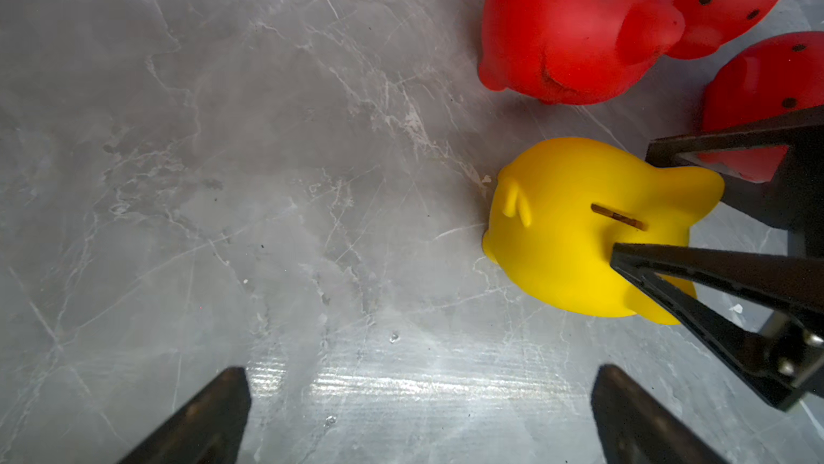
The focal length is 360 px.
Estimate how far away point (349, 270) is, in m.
0.251
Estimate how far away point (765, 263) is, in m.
0.131
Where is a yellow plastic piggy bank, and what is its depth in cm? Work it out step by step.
Pixel: (580, 197)
Edges: (577, 312), (619, 149)
Size in the image = √((619 − 577)² + (312 − 149)²) = 168 px
Real size ≈ 8.8 cm
Depth = focal length × real size / size in the image = 360 × 8.8 / 168 = 18.9 cm
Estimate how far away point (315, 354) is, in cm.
24.2
